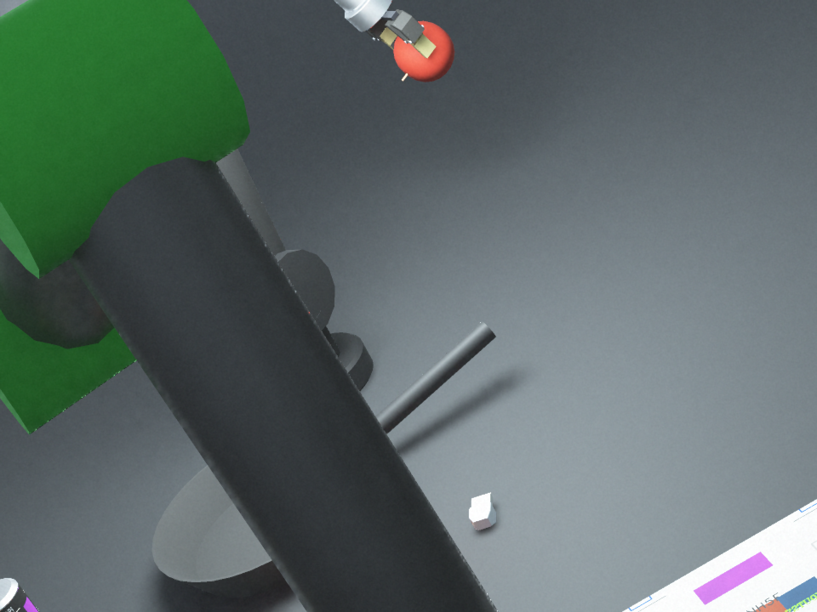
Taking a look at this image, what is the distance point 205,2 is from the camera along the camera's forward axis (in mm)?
3706

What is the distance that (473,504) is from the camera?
1313 millimetres

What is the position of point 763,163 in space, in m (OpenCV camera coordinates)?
(0.406, -0.163, 1.643)

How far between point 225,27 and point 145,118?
288.0 cm

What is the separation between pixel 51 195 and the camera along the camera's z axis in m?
0.56

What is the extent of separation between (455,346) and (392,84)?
1.10m

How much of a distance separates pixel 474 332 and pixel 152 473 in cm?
45.4

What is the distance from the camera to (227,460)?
0.62m

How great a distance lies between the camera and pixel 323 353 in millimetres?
627

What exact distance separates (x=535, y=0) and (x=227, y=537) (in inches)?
53.54

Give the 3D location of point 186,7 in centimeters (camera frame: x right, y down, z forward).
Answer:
(-8.8, -11.9, 57.1)

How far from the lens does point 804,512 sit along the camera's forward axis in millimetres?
1130

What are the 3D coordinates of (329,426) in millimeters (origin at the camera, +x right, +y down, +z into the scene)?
(-34, 52, 618)

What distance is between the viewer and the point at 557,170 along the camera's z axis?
187.6cm

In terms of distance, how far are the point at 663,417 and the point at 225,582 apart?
43.4 cm

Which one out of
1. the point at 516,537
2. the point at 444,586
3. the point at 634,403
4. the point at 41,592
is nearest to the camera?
the point at 444,586

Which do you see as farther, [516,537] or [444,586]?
[516,537]

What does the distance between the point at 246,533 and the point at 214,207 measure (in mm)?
912

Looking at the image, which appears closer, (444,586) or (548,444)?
(444,586)

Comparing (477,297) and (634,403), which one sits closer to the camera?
(634,403)

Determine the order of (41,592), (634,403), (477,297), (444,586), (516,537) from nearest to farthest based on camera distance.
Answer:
(444,586)
(516,537)
(634,403)
(41,592)
(477,297)

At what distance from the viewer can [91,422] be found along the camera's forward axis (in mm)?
1859

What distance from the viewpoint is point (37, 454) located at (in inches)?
72.92
